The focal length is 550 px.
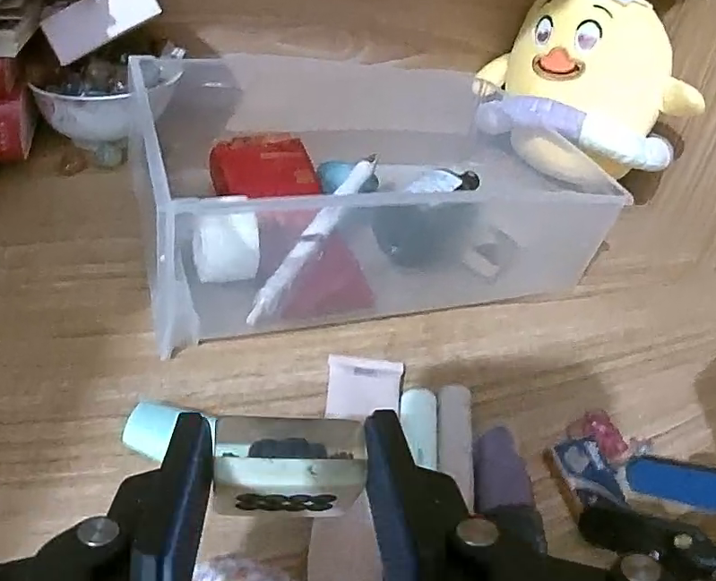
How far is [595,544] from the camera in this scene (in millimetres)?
192

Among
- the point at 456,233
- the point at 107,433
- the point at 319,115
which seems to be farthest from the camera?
the point at 319,115

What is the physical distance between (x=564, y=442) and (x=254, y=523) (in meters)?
0.14

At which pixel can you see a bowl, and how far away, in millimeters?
(93, 106), 287 millimeters

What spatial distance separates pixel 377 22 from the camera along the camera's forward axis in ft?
1.41

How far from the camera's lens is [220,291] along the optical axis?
0.702 ft

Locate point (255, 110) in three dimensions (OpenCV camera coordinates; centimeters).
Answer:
(-6.2, -11.3, 32.7)

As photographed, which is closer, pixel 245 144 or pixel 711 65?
pixel 245 144

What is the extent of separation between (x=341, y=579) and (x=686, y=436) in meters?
0.21

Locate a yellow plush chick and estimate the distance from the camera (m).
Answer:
(586, 97), 0.379 m

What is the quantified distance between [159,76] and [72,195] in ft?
0.29

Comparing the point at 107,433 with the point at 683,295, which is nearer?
the point at 107,433

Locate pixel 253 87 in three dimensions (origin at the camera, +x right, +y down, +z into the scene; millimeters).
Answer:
(-62, -125, 316)

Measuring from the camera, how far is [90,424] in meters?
0.19

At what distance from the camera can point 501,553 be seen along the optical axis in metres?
0.07

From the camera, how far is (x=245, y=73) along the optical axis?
1.008 ft

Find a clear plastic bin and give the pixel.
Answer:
(192,285)

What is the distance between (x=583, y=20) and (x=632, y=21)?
0.138 ft

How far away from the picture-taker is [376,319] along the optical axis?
0.27 m

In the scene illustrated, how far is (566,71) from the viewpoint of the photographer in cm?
38.6
